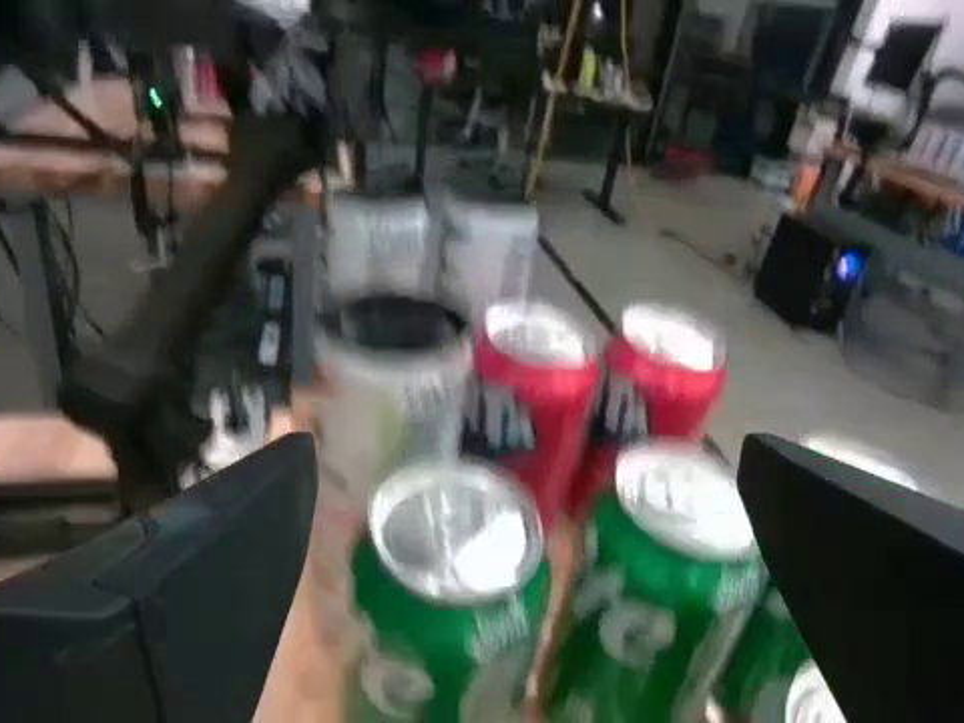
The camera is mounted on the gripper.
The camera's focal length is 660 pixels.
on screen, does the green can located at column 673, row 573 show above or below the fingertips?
The green can located at column 673, row 573 appears below the fingertips in the photo.
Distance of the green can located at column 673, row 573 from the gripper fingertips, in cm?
Around 11.8 centimetres, I'd say.
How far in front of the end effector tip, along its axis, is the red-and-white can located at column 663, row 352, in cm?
About 20.8 centimetres along the axis.
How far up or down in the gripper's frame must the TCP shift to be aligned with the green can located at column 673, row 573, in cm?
The gripper's vertical error to the green can located at column 673, row 573, expressed in its own frame, is 8.0 centimetres down.
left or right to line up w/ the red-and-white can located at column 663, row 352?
Easy: right.
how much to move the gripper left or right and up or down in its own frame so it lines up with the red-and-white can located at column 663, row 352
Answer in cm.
You'd move 7.8 centimetres to the right and 5.6 centimetres down.
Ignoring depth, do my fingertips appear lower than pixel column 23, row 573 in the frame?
No.
